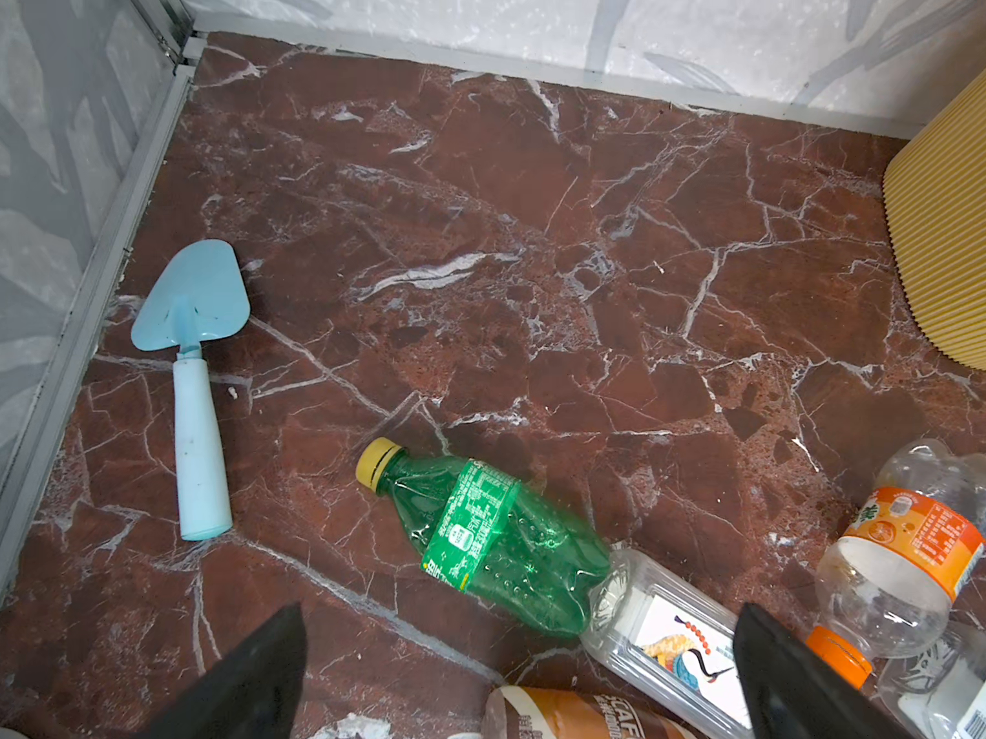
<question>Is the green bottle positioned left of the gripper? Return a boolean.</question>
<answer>True</answer>
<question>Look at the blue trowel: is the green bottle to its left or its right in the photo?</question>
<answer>right</answer>
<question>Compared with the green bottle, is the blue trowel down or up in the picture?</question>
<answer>up</answer>
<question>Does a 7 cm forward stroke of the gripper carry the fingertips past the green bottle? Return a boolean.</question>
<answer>False</answer>
